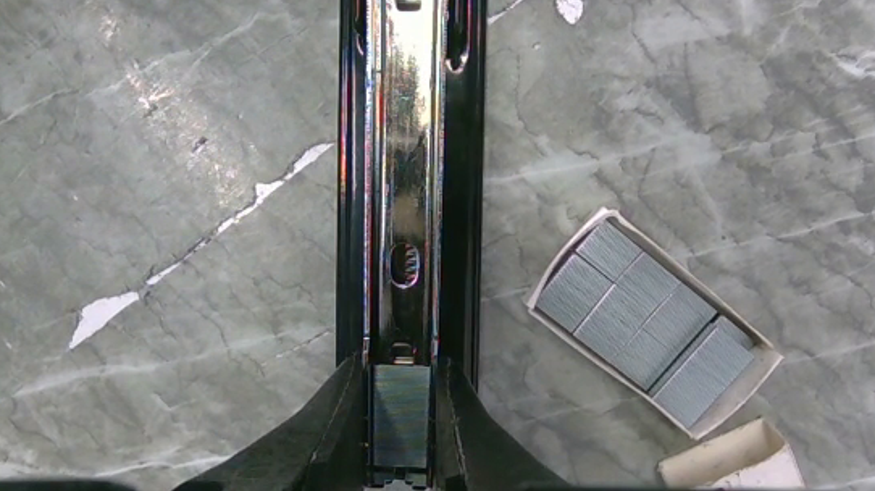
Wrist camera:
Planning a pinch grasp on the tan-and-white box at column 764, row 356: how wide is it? 1.3 inches
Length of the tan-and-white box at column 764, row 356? 2.3 inches
